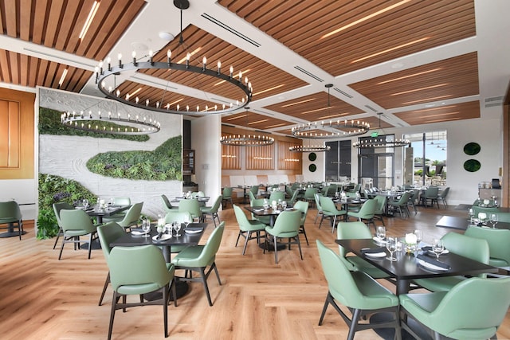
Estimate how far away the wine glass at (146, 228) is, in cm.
340.0
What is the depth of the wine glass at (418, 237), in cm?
275.6
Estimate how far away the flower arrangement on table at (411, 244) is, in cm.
263.7
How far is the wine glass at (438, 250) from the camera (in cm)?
257.4
